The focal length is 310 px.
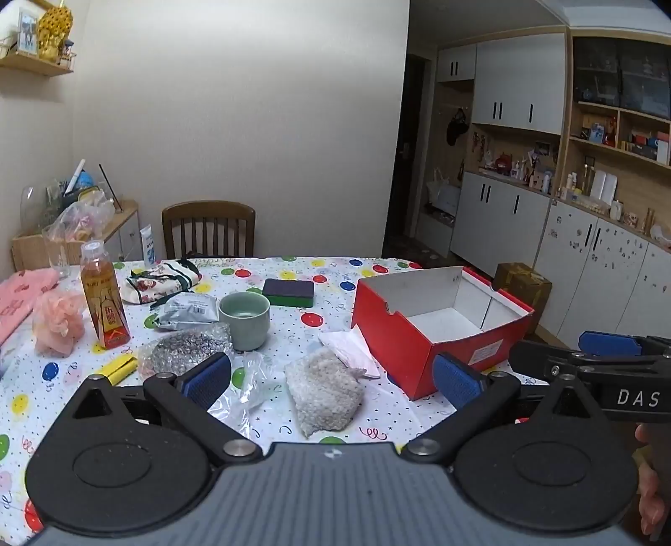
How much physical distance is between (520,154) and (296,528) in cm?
291.0

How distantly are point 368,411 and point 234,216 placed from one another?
1.110 m

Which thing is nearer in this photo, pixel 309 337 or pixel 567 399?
pixel 567 399

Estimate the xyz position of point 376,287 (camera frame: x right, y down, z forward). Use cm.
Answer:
(7.8, 1.6, 55.8)

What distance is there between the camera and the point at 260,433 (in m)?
0.346

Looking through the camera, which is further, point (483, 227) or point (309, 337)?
point (483, 227)

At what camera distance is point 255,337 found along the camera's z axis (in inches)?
18.70

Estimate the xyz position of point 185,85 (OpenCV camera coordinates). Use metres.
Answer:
(-0.628, -0.826, 1.043)

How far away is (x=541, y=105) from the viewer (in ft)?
5.201

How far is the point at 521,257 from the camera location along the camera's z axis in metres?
1.988

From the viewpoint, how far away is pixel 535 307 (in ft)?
5.754

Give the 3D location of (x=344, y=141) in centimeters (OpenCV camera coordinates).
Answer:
(5.6, -64.6, 137.7)

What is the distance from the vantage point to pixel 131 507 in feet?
0.110

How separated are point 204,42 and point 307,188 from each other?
0.858 metres

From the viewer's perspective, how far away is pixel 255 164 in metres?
1.303

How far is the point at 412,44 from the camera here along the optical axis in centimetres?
244.1

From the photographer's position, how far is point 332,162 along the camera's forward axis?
1.407 metres

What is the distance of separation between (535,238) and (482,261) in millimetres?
591

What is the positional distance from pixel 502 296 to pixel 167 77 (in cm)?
143.7

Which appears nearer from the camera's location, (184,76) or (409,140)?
(184,76)

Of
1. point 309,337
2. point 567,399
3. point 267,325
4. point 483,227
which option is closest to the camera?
point 567,399

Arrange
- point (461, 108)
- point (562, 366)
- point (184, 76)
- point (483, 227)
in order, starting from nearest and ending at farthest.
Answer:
point (562, 366)
point (184, 76)
point (483, 227)
point (461, 108)

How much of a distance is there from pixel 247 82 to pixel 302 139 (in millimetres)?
371
